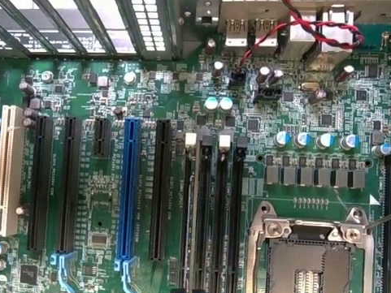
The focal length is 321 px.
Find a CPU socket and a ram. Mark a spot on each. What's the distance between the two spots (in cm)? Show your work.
CPU socket: pixel (307, 281), depth ~ 19.9 cm
Ram: pixel (189, 224), depth ~ 20.7 cm
Offset across the image ~ 8.1 cm
Depth offset = 20.7 - 19.9 = 0.8 cm
Straight-line distance = sqrt(offset across the image**2 + depth offset**2) = sqrt(8.1**2 + 0.8**2) = 8.1 cm
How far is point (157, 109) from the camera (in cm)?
21.5
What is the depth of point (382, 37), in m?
0.197
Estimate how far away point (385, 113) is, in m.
0.200
